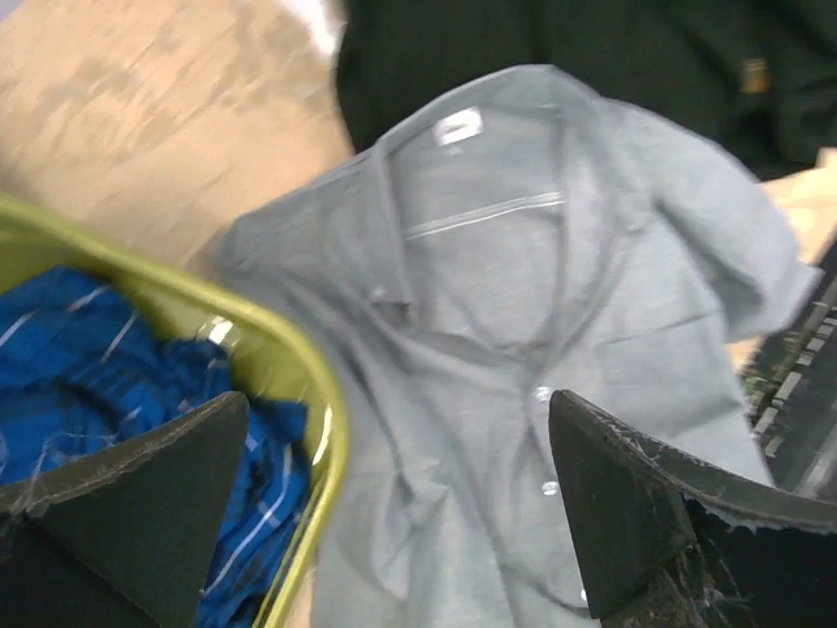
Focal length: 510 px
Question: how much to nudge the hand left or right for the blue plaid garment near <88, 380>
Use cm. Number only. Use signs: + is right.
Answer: -21.4

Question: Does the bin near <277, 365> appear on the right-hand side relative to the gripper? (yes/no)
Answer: no

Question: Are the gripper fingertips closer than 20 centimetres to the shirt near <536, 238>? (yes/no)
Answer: no

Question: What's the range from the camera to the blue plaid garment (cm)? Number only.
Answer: 33.3

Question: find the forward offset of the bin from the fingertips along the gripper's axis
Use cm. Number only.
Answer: 16.1

